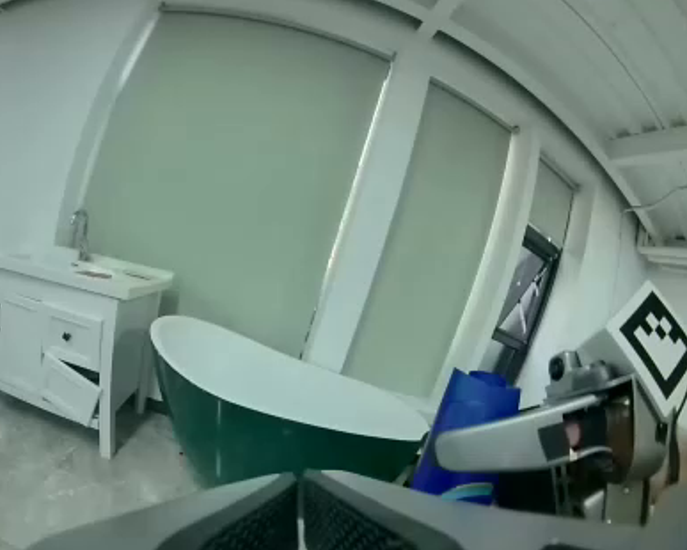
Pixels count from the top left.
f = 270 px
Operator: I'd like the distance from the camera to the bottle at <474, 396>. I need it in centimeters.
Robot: around 14.6 centimeters
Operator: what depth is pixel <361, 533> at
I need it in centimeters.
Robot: around 5.5 centimeters
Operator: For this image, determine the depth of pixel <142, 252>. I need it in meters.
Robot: around 1.307 meters
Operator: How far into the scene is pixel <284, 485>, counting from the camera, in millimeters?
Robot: around 75 millimeters
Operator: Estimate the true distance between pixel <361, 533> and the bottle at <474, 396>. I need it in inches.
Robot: around 4.6 inches
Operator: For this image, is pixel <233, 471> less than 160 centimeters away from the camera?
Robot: yes
